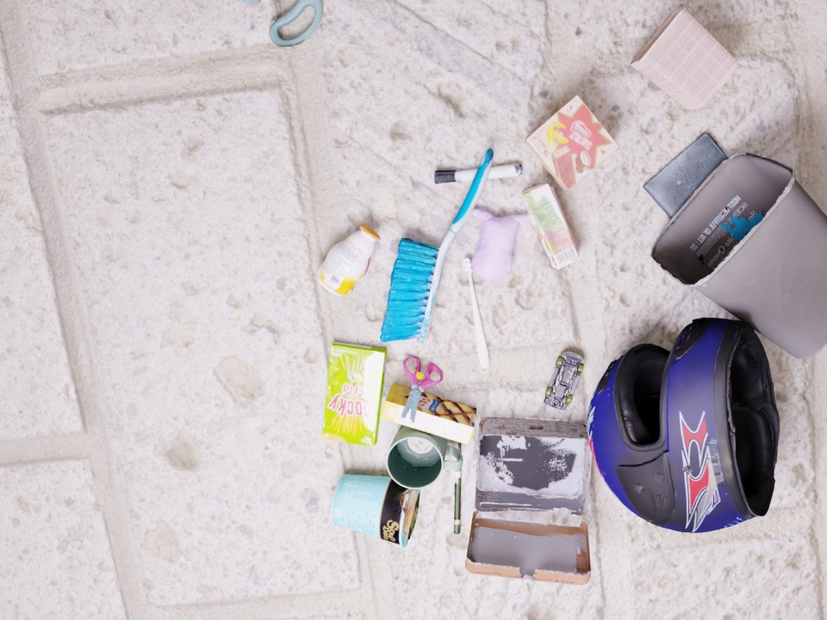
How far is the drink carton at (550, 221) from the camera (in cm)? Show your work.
Edge pixels: (534, 186), (568, 265)
Real span across the view: about 12.5 cm
Span in pixels = sqrt((568 - 534)^2 + (265 - 186)^2) = 86 px
Focal length: about 790 px
Depth = focal length * real span / span in pixels = 790 * 12.5 / 86 = 114.8 cm
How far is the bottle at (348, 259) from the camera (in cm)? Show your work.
Edge pixels: (372, 229), (325, 289)
Real span across the view: about 11.3 cm
Span in pixels = sqrt((372 - 325)^2 + (289 - 229)^2) = 76 px
Depth = focal length * real span / span in pixels = 790 * 11.3 / 76 = 117.5 cm
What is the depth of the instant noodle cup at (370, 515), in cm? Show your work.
Edge pixels: (334, 491), (416, 518)
Real span across the view: about 13.4 cm
Span in pixels = sqrt((416 - 334)^2 + (518 - 491)^2) = 86 px
Depth = focal length * real span / span in pixels = 790 * 13.4 / 86 = 123.1 cm
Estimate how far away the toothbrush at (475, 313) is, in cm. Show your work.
Edge pixels: (467, 256), (485, 370)
Real span across the view: about 17.6 cm
Span in pixels = sqrt((485 - 467)^2 + (370 - 256)^2) = 115 px
Depth = focal length * real span / span in pixels = 790 * 17.6 / 115 = 120.9 cm
